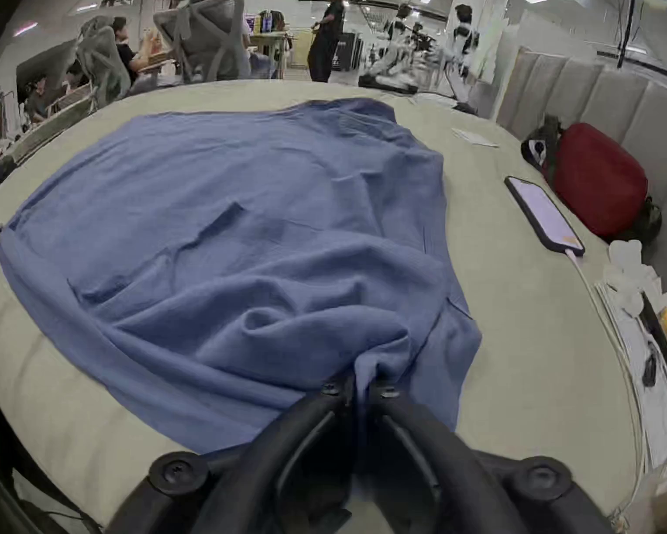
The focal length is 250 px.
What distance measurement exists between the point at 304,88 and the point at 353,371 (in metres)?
0.82

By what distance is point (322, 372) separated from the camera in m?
0.10

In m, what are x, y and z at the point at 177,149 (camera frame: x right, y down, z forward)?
(-0.221, -0.159, 0.279)

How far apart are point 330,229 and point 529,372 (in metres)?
0.17

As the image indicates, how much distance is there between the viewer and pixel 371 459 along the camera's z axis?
7.6cm

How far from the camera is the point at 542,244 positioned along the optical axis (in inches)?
8.21

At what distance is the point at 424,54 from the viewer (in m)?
2.32

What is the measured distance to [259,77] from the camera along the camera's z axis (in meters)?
1.18

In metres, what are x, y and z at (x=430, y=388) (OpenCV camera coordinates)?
(0.043, 0.056, 0.099)

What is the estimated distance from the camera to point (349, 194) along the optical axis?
0.20 metres

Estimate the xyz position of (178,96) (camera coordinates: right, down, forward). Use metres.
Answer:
(-0.549, -0.565, 0.613)

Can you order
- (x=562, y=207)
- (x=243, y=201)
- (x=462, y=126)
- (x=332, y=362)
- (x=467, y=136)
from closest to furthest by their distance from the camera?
(x=332, y=362) → (x=243, y=201) → (x=562, y=207) → (x=467, y=136) → (x=462, y=126)

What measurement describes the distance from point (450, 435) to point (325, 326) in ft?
0.21

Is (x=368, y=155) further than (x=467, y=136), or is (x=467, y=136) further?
(x=467, y=136)

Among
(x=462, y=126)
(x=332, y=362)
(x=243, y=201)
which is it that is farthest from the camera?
(x=462, y=126)

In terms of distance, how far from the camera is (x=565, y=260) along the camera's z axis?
0.639 feet

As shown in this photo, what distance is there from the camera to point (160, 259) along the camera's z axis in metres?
0.15

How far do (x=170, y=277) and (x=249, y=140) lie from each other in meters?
0.23

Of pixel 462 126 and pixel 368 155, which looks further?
pixel 462 126

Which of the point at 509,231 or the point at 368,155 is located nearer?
the point at 509,231

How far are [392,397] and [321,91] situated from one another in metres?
0.78

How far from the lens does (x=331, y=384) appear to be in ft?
0.31

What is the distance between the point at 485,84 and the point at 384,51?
4.841ft
